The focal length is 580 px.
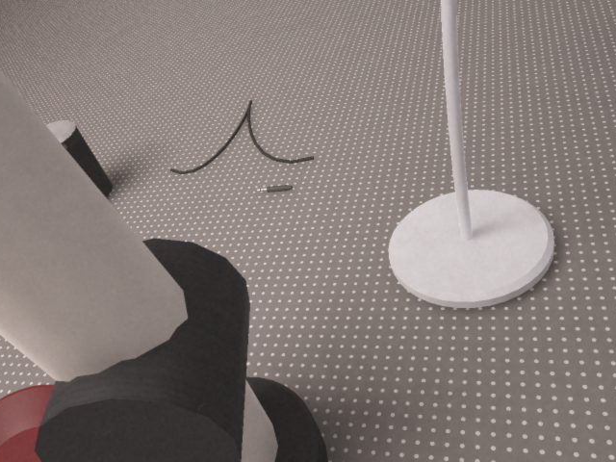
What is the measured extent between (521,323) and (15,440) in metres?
0.454

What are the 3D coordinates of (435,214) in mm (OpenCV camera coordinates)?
(125, -17, 573)

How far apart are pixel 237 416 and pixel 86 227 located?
12.7 centimetres

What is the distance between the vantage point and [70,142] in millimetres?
744

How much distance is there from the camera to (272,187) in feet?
2.317

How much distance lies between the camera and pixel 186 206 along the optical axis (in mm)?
741

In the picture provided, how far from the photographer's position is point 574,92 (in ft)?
2.269

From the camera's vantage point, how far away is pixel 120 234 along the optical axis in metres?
0.284

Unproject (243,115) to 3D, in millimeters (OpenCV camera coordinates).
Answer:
(-96, -172, 873)

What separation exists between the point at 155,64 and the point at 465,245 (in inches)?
32.95

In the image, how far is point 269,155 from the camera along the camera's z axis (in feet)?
2.520

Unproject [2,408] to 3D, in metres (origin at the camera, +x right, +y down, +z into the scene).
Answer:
(-0.282, 0.164, 0.537)

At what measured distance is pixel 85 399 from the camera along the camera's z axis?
276 millimetres

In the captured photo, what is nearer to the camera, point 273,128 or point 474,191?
point 474,191

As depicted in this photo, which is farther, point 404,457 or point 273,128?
point 273,128

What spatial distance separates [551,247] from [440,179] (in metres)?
0.165

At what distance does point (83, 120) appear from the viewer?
1.043m

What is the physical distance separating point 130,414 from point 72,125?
572mm

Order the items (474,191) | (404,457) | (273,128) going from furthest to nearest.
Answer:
(273,128) > (474,191) > (404,457)

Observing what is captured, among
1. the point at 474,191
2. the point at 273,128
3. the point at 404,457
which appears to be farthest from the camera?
the point at 273,128

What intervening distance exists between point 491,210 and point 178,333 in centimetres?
35.5

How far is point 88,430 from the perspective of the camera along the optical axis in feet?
0.946
